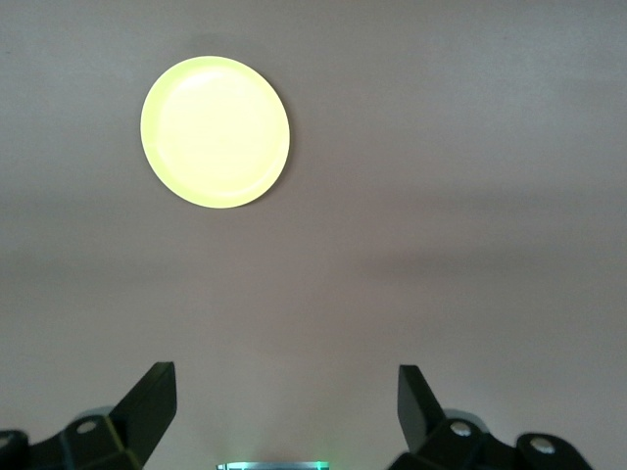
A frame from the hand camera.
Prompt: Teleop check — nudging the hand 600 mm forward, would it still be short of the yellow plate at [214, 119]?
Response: no

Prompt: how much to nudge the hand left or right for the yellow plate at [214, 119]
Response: left by 0.115 m

